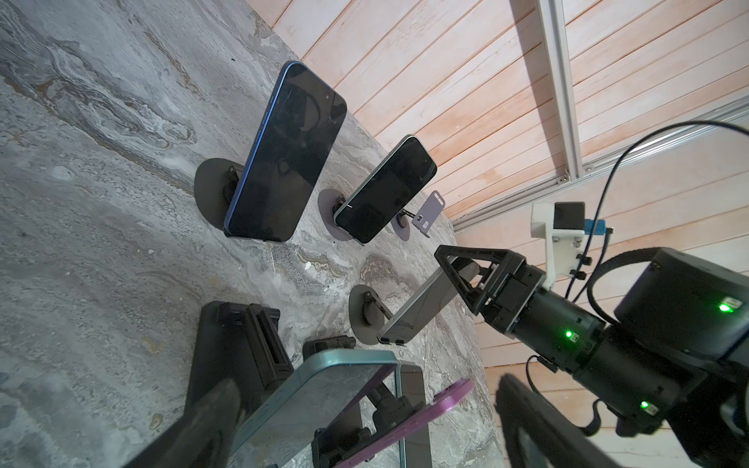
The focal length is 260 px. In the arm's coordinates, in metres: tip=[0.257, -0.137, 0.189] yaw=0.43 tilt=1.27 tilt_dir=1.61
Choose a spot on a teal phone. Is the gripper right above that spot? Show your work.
Teal phone: at (324, 389)
Spot straight below the gripper: (277, 399)
Error right in the picture ≈ 0.023 m
Error up in the picture ≈ 0.005 m
Picture right, in the arm's axes = (cos(yaw), sin(yaw)) = (cos(0.43), sin(0.43)) = (0.909, 0.417)
Picture up, in the arm's axes = (-sin(yaw), cos(yaw)) = (-0.417, 0.909)
Move = error right × picture right + error up × picture up = 0.023 × (0.909, 0.417) + 0.005 × (-0.417, 0.909) = (0.019, 0.014) m
Target = tip + move = (0.257, -0.137) + (0.019, 0.014) = (0.276, -0.123) m
Distance to move = √(0.019² + 0.014²) = 0.024 m
Lined up (within 0.02 m)? 0.024 ≥ 0.02, so no
